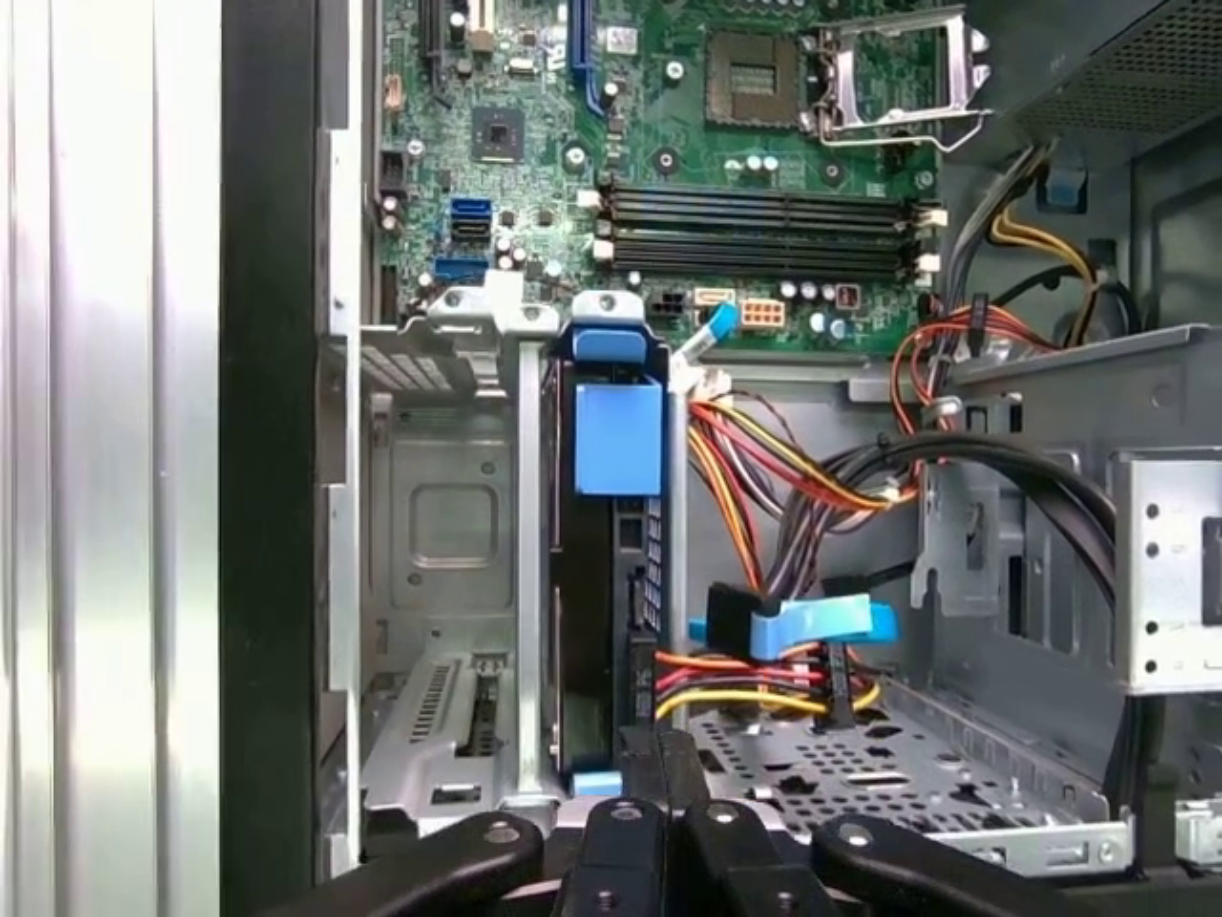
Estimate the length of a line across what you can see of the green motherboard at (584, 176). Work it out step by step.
Physical span ≈ 24.6 cm
Opposite edges: (380, 176), (936, 176)
Span in pixels = 936 - 380 = 556 px
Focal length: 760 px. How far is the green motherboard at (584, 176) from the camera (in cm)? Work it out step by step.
Distance from the camera = focal length * physical span / span in pixels = 760 * 24.6 / 556 = 33.6 cm
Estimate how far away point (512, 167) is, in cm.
32.0
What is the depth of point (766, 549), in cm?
33.9
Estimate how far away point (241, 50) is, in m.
0.155
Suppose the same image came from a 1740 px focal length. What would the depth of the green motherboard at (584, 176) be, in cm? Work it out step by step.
Distance from the camera = focal length * physical span / span in pixels = 1740 * 24.6 / 556 = 77.0 cm
